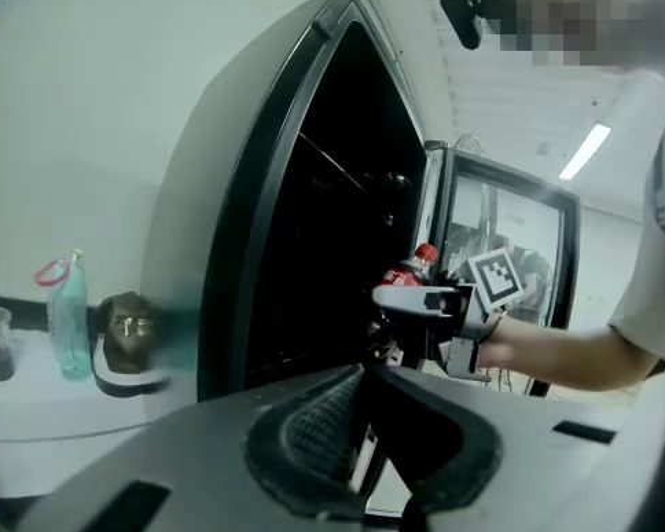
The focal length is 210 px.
Point [429, 120] is how far from the camera?
Answer: About 1.971 m.
Point [485, 171] is how far from the camera?
Answer: About 0.350 m.
Point [234, 241] is how far from the camera?
Answer: About 0.123 m.
Point [390, 179] is how far from the camera?
Answer: About 0.389 m.
Point [422, 106] is how far from the camera?
Answer: About 1.802 m.
Point [415, 309] is how far from the camera?
Answer: About 0.208 m.
